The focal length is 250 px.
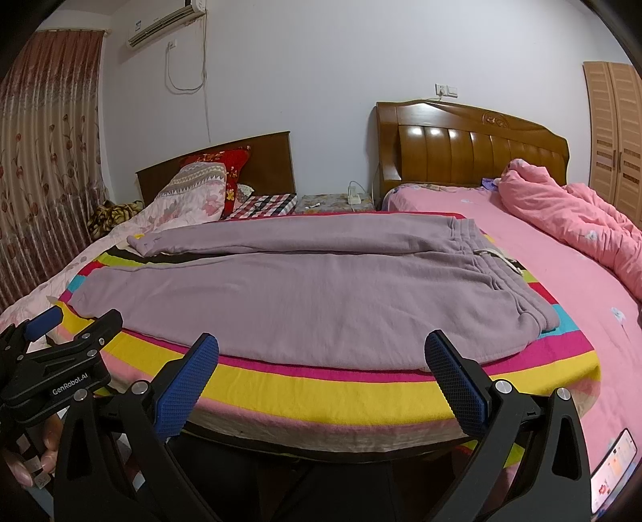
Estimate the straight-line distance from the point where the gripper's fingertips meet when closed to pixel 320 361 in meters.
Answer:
0.113

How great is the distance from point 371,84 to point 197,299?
68.78 inches

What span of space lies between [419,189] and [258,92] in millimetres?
1319

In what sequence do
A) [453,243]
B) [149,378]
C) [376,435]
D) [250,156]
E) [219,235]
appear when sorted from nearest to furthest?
1. [376,435]
2. [149,378]
3. [453,243]
4. [219,235]
5. [250,156]

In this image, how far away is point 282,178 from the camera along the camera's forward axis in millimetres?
1728

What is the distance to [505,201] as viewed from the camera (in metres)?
0.993

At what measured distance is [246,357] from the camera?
0.794 ft

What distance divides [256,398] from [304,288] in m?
0.176

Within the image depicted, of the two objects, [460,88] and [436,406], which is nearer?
[436,406]

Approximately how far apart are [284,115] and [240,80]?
1.547 feet

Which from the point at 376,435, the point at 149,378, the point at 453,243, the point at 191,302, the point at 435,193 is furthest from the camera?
the point at 435,193

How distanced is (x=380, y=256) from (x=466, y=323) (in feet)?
0.628

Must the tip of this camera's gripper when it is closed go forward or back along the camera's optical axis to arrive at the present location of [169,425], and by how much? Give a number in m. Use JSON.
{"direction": "back", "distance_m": 0.072}

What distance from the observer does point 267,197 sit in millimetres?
1724

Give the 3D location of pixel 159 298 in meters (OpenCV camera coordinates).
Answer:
(-0.272, 0.055, 0.343)

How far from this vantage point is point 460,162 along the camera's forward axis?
55.18 inches

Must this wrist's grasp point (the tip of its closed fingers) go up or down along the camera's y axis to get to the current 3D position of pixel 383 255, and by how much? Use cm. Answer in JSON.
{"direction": "up", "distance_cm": 5.2}

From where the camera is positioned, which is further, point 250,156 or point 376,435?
point 250,156

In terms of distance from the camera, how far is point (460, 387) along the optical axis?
7.2 centimetres

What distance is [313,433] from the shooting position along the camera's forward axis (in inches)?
6.91

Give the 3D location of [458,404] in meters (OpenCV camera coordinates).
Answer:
(0.050, 0.052, 0.071)

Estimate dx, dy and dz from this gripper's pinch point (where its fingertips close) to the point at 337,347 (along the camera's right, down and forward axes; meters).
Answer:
(0.013, 0.047, 0.112)

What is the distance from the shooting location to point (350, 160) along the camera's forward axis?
166.0cm

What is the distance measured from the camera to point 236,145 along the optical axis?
1613 millimetres

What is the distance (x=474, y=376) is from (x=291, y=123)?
1838mm

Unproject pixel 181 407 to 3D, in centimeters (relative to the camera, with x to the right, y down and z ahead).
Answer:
(-5.1, 5.1, 6.7)

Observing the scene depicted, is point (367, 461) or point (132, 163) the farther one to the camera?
point (132, 163)
